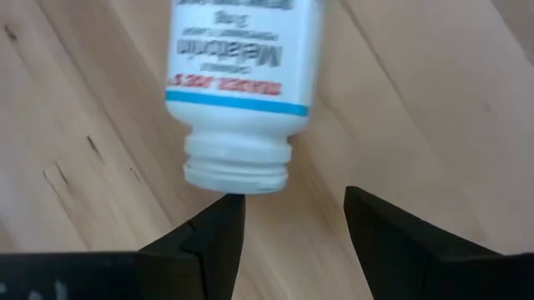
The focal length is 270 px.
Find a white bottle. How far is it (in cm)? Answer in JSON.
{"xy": [244, 52], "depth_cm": 8.0}
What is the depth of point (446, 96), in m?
0.105
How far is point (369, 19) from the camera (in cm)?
10.8
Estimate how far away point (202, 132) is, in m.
0.087
